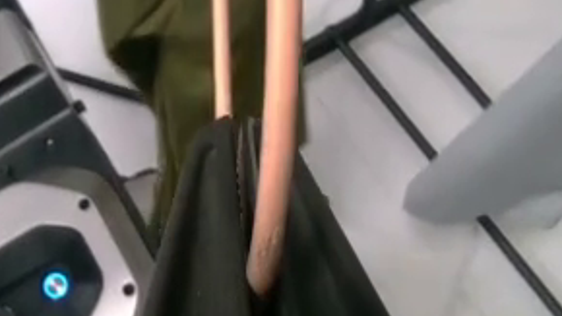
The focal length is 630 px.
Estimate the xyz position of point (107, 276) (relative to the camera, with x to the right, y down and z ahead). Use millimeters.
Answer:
(-104, 70, 362)

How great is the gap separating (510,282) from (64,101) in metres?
0.893

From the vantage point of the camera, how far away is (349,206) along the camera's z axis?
44.56 inches

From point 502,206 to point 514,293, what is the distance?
319 mm

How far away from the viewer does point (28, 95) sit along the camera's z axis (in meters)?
0.403

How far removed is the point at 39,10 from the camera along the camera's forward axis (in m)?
1.257

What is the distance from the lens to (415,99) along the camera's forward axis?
1208 millimetres

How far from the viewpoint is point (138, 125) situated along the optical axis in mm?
1167

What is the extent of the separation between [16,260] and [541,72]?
44.4cm

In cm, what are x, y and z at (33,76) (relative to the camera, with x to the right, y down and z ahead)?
(-16.7, -5.5, 40.3)

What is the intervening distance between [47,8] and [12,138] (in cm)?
95.5

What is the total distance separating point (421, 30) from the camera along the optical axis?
1.253 metres

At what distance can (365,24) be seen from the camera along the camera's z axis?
1244 millimetres

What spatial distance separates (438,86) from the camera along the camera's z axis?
121.8cm

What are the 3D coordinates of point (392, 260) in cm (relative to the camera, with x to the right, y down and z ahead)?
(18.3, 17.4, 110.1)

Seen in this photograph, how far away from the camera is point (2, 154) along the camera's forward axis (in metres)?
0.405
